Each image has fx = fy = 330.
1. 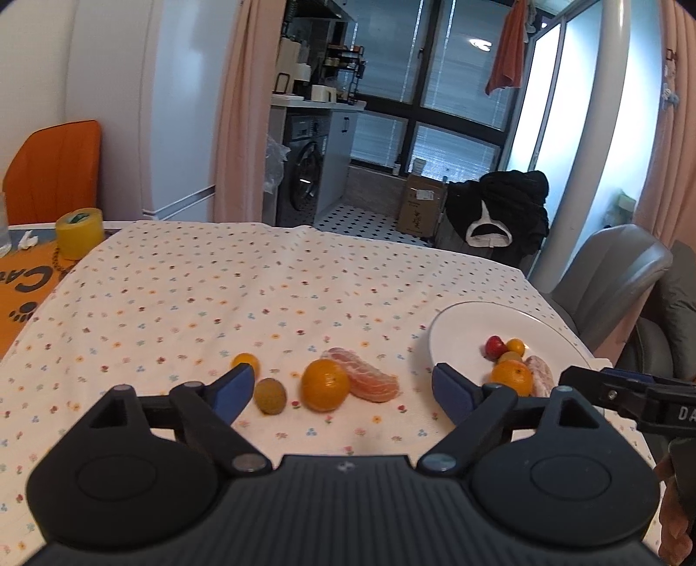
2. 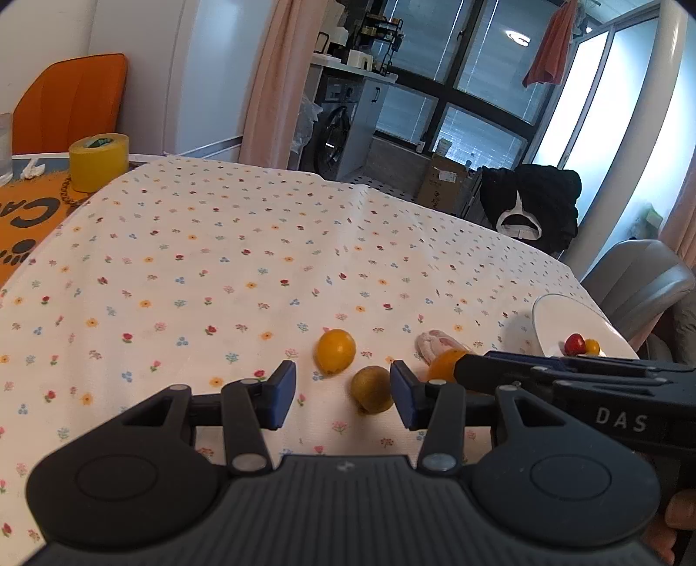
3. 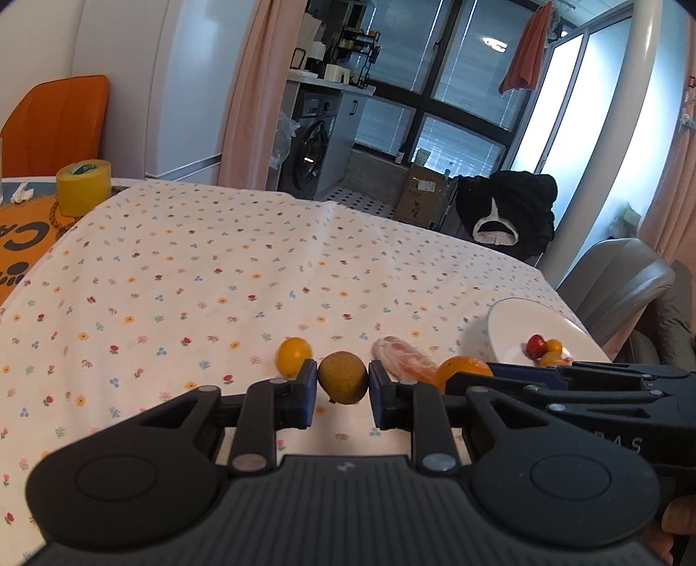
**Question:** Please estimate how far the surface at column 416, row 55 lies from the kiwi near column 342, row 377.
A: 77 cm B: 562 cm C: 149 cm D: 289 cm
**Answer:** D

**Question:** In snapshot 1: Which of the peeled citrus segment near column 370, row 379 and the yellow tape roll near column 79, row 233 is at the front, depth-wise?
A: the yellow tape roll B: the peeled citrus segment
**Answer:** B

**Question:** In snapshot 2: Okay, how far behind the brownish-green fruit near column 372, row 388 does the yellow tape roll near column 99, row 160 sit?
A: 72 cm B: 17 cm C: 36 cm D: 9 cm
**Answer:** D

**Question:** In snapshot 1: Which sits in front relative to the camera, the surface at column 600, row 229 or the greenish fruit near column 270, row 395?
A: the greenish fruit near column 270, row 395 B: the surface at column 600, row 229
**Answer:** A

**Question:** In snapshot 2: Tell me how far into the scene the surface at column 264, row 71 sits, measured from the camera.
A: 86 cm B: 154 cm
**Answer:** A

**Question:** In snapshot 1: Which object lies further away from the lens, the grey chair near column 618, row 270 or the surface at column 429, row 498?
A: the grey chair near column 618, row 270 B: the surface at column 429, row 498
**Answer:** A

